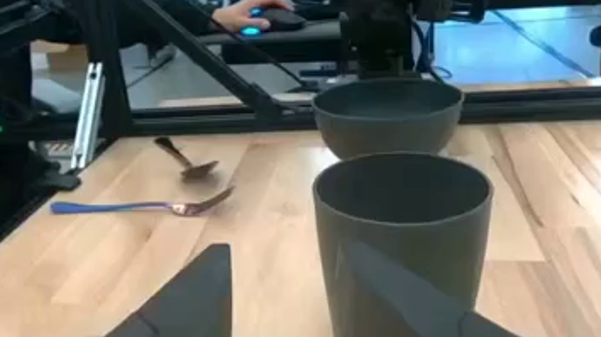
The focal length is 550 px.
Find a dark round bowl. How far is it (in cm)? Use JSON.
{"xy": [400, 124], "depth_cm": 49.1}
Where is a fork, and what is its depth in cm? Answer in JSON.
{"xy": [197, 209], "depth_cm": 53.7}
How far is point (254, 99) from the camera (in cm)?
72.2
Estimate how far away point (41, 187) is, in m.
0.621
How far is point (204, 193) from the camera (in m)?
0.571
